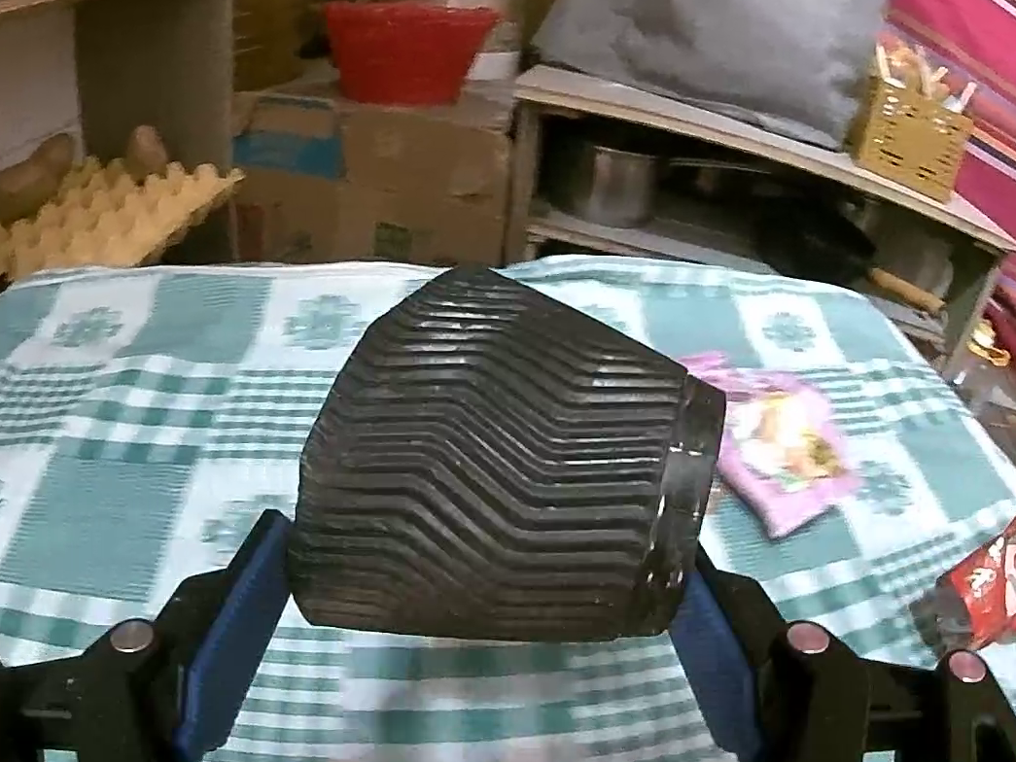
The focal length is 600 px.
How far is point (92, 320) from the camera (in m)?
0.333
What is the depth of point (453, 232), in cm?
67.1
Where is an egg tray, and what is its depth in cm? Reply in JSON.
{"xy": [103, 215], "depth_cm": 56.0}
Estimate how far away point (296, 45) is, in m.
0.801
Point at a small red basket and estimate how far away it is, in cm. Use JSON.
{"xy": [395, 52], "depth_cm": 64.7}
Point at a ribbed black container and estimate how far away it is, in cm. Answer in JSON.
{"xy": [508, 469], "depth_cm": 10.0}
